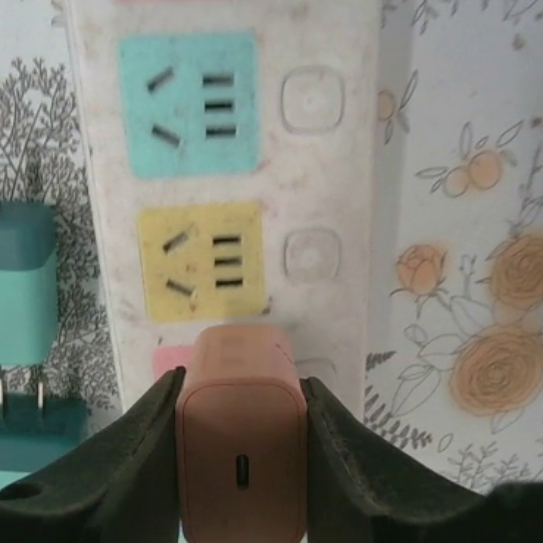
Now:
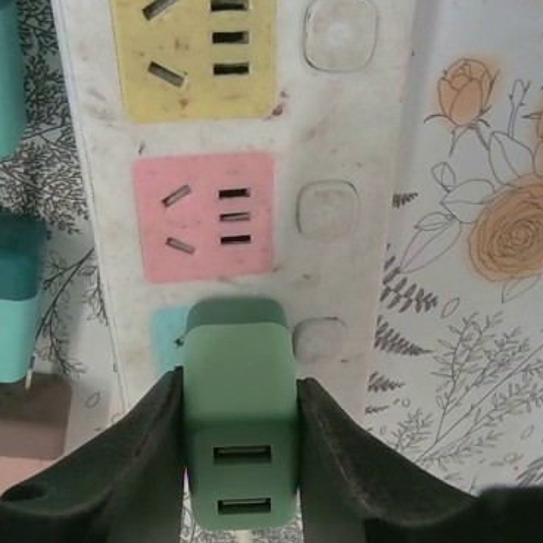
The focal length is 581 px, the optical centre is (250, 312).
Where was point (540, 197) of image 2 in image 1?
[507, 343]
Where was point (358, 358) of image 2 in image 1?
hidden
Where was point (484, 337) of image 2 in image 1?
[484, 466]
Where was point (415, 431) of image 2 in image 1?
out of view
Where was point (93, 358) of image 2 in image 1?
hidden
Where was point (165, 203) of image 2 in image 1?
hidden
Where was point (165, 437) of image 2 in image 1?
on the gripper
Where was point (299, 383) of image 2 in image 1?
on the gripper
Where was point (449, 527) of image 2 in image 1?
on the gripper
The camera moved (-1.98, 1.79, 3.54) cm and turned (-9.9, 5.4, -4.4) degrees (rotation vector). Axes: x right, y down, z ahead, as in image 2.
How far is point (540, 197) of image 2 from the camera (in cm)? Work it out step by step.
Same point in image 1: (507, 343)
Lens distortion: small
Corrected for the turn = (507, 343) rotated by (9.9, -5.4, 4.4) degrees = (445, 260)
Shift in x = 445 - 540 = -95 px
Pixels from centre = 445 - 250 = 195 px
Depth = (focal length · move right - pixels from centre · move ahead) / shift = (581 · (-1.98) - 195 · 3.54) / (-95) = (-1150.38 - 690.3) / (-95) = -1840.68 / (-95) = 19.4 cm
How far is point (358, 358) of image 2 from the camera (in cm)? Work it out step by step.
Same point in image 1: hidden, so can't triangulate
Depth by eye ≈ 17.7 cm
